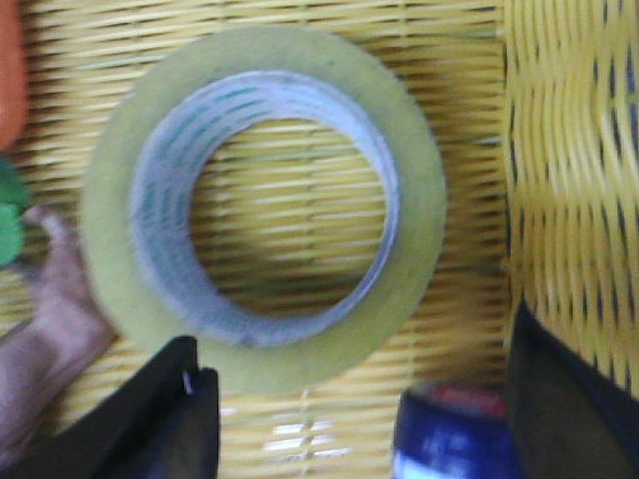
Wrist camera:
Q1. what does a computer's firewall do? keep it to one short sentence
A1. it filters network traffic to block connections that aren't allowed.

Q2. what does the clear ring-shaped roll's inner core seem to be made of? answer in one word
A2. cardboard

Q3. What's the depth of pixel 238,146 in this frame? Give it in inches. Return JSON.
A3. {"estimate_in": 9.6}

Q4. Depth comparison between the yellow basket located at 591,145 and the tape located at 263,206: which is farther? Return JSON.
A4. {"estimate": "tape"}

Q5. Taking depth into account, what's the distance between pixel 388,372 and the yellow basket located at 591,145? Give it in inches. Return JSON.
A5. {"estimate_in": 4.2}

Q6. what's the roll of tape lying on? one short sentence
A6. the roll of tape is lying on a yellow woven surface.

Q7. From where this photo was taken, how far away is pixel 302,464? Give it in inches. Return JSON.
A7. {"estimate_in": 9.2}

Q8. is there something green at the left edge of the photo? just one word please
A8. yes

